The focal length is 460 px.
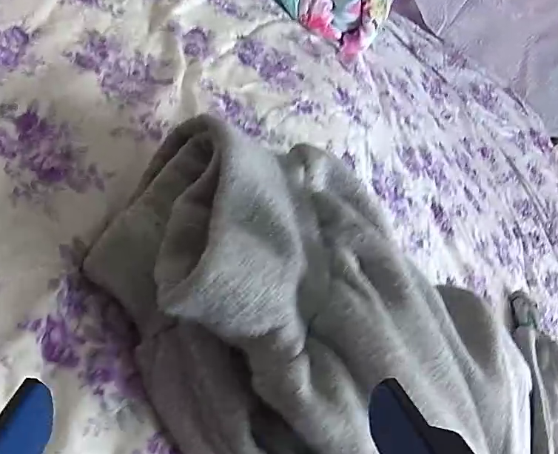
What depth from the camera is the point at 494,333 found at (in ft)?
0.936

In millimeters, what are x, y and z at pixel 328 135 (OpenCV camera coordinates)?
(42, -74, 368)

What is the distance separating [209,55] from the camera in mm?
328

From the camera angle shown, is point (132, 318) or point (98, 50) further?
point (98, 50)

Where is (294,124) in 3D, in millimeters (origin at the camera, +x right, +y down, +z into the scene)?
(13, -79, 346)

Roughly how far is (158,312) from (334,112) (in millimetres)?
289

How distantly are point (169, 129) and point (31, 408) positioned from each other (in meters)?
0.193

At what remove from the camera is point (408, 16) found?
2.729 feet

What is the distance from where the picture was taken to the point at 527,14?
74.3cm

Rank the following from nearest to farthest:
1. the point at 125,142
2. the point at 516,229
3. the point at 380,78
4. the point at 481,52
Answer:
the point at 125,142 < the point at 380,78 < the point at 516,229 < the point at 481,52

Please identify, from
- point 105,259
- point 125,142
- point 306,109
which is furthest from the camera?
point 306,109

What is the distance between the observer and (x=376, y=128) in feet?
1.512

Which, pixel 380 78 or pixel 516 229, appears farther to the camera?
pixel 516 229

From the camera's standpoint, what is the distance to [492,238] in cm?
57.4

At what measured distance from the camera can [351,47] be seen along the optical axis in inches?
20.23

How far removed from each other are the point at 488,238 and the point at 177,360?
515mm

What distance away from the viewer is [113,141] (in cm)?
21.8

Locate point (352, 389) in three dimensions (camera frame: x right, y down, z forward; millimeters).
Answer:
(27, 56, 151)

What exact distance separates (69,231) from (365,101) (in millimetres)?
379

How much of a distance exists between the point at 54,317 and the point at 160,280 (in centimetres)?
4.5

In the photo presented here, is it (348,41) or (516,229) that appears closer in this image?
(348,41)

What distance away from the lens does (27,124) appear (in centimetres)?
18.5

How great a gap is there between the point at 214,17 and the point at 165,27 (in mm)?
74
